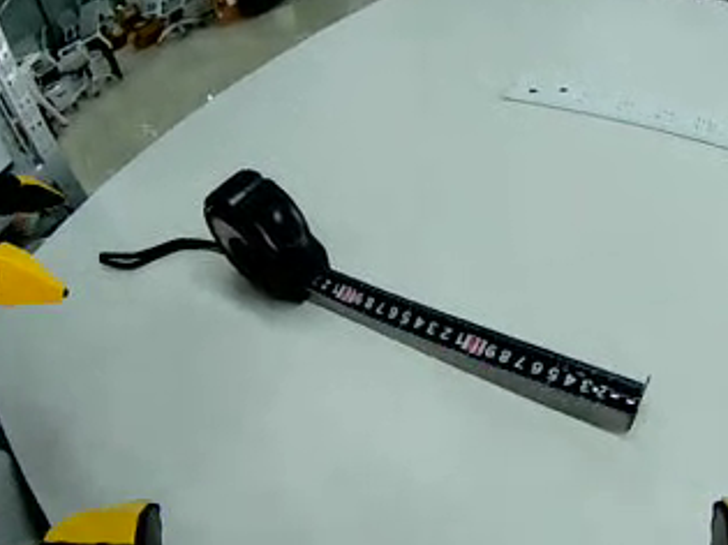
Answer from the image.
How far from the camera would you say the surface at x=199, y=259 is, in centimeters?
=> Approx. 43.1 centimeters
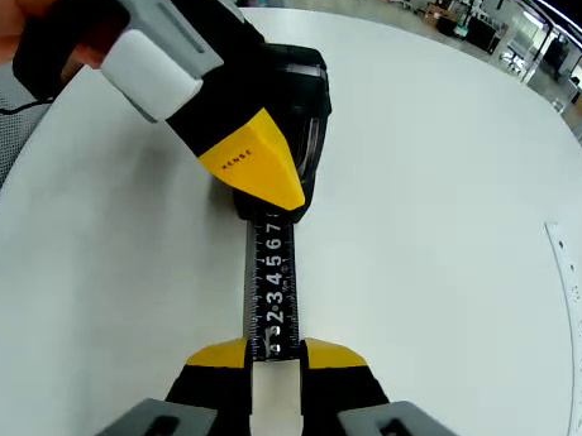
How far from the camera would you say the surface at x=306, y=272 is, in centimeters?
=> Approx. 15.2 centimeters
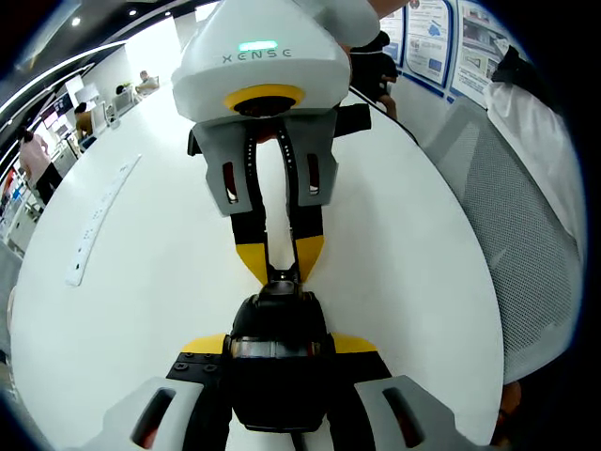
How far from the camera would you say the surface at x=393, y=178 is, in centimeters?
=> Approx. 24.5 centimeters
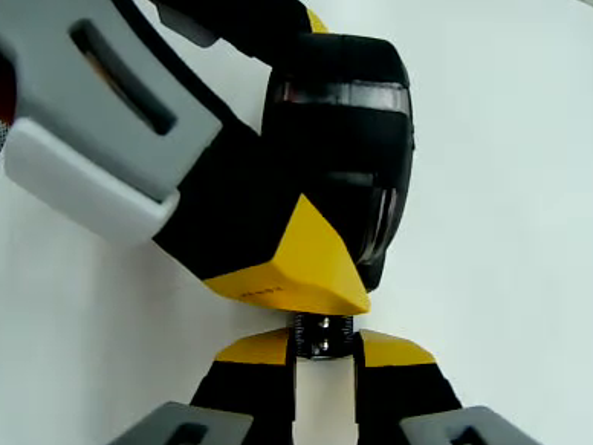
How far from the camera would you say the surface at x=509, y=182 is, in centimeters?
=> Approx. 16.1 centimeters
